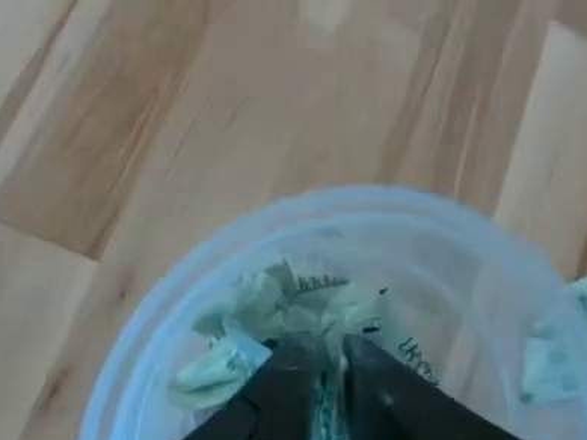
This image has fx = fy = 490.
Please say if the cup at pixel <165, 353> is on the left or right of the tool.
The cup at pixel <165, 353> is positioned to the gripper's left.
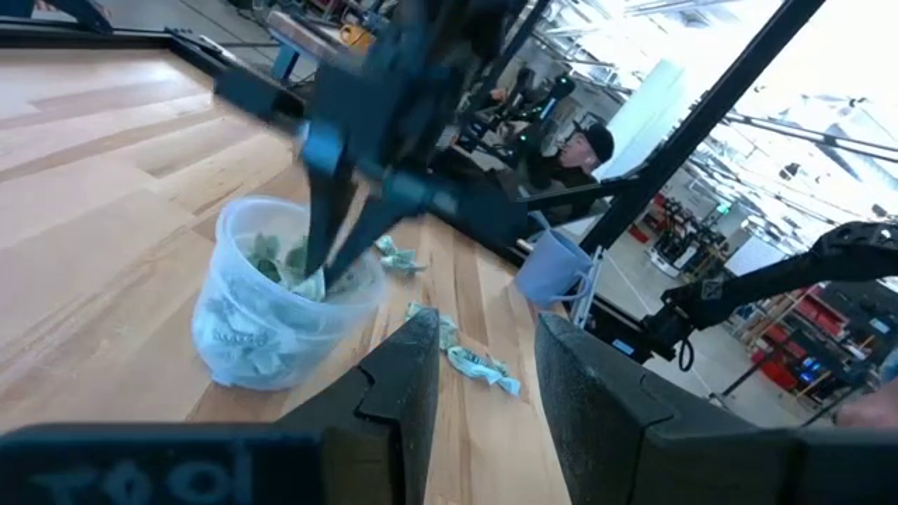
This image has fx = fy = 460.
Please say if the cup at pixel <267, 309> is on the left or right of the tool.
The cup at pixel <267, 309> is positioned to the gripper's left.
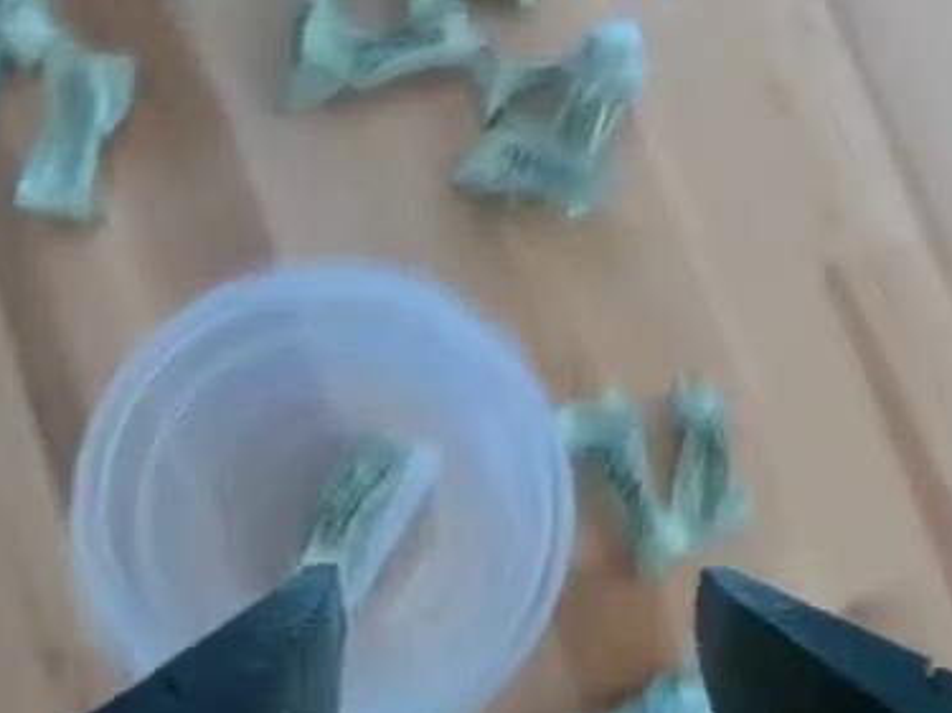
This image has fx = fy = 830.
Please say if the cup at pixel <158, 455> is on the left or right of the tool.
The cup is positioned to the gripper's left.
